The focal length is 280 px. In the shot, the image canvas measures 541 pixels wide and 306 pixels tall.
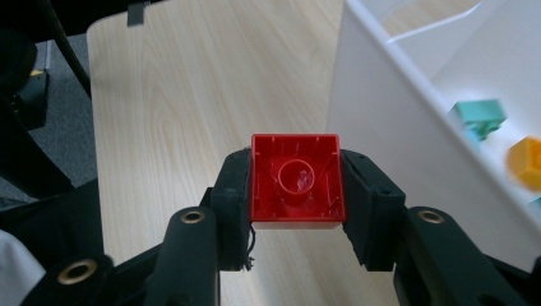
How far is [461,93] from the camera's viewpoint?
0.26 meters

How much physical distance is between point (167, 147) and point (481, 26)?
0.28m

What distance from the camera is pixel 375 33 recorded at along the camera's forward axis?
102 mm

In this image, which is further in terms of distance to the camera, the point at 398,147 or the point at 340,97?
the point at 340,97

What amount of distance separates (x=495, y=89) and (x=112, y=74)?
0.39 m

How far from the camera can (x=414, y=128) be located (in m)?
0.10

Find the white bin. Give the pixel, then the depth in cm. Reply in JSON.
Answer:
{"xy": [375, 128], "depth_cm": 13.0}

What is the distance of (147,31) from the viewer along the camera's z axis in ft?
1.15

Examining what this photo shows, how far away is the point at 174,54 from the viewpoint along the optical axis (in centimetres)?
32.5

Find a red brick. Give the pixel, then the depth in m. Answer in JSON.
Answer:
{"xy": [296, 182], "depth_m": 0.093}

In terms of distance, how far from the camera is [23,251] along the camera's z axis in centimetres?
25.9

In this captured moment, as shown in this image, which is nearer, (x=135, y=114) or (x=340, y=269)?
(x=340, y=269)

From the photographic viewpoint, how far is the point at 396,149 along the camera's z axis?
12.0 cm

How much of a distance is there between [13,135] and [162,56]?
209 mm

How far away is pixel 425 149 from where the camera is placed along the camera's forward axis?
0.10 meters

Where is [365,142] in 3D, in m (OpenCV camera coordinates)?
(0.052, -0.006, 0.150)

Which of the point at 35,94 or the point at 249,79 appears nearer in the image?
the point at 249,79

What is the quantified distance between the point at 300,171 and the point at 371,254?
0.03 m

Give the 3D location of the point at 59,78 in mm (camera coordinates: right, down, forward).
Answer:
(-927, -327, 1210)
